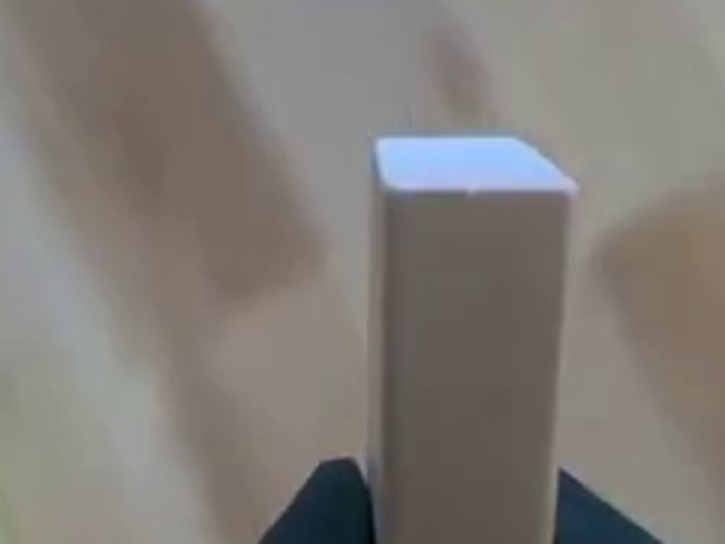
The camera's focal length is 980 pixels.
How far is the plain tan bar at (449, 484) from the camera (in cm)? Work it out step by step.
Physical size ≈ 1.5 cm
Endpoints: (370, 483), (554, 487)
Size in pixels = √((554 − 370)² + (487 − 483)²) = 184 px
Distance from the camera = focal length × physical size ÷ size in pixels = 980 × 1.5 ÷ 184 = 8.0 cm
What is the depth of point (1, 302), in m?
0.19
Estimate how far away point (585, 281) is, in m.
0.19
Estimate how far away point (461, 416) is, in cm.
7.6
